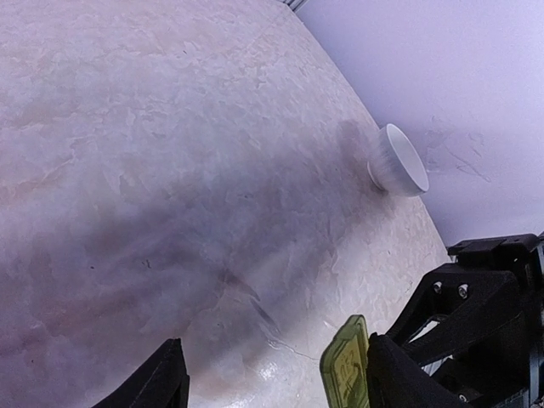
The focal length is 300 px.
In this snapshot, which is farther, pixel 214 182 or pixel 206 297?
pixel 214 182

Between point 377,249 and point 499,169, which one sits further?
point 499,169

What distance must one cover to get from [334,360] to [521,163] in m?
0.67

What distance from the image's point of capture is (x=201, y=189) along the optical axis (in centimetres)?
23.3

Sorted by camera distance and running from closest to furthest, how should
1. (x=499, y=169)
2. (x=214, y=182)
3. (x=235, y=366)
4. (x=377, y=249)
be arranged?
(x=235, y=366) < (x=214, y=182) < (x=377, y=249) < (x=499, y=169)

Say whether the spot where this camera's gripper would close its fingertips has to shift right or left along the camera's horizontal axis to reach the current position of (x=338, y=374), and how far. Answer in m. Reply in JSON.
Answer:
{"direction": "right", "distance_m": 0.023}

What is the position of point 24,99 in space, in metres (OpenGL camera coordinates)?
(-0.180, 0.076, -0.155)

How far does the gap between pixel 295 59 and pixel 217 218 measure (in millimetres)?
358

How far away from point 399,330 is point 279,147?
0.24 m

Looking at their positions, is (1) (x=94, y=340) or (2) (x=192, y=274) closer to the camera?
(1) (x=94, y=340)

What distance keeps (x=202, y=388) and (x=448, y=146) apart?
2.148ft

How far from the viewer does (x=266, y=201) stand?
0.27 meters

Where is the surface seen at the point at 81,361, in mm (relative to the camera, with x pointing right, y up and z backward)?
(-105, -86, -125)

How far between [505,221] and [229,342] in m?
0.67

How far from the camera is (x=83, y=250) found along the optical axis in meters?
0.15

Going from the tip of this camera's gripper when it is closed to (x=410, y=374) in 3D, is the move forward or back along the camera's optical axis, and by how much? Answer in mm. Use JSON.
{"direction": "back", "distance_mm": 29}

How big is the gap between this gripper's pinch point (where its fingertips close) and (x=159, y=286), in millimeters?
111

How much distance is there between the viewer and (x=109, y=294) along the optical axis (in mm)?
154

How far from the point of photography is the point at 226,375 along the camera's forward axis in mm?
177

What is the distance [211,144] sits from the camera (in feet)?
0.85

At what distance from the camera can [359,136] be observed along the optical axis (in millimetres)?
492

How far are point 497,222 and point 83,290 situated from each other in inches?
29.62

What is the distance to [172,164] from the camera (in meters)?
0.22

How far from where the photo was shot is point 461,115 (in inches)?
21.40

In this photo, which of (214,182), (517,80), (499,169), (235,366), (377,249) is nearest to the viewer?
(235,366)

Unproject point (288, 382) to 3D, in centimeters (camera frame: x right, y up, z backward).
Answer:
(1.2, -13.7, -20.4)

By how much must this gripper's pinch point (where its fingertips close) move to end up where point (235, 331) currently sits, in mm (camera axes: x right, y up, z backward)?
(-27, -39, -103)
